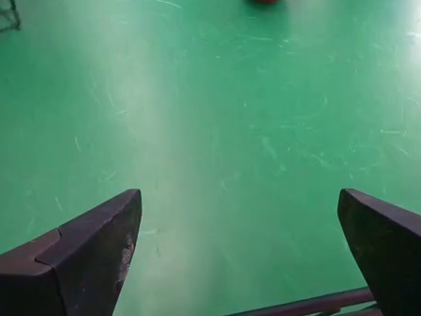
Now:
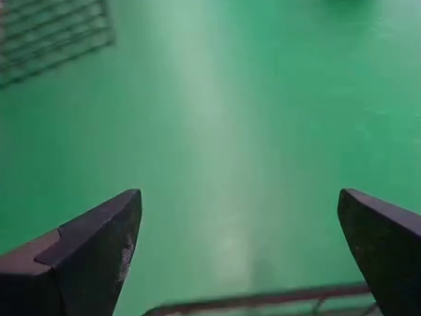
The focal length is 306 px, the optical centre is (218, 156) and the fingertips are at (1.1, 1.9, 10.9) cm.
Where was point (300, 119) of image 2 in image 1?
[213, 128]
